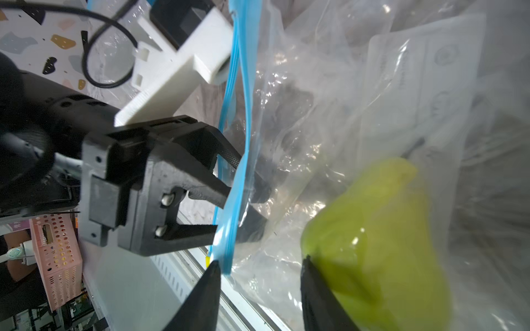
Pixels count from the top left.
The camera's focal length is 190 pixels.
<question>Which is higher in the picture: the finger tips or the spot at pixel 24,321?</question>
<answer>The finger tips.</answer>
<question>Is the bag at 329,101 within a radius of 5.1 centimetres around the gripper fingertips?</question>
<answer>No.</answer>
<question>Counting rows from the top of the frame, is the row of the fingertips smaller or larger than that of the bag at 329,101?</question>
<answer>Larger.</answer>
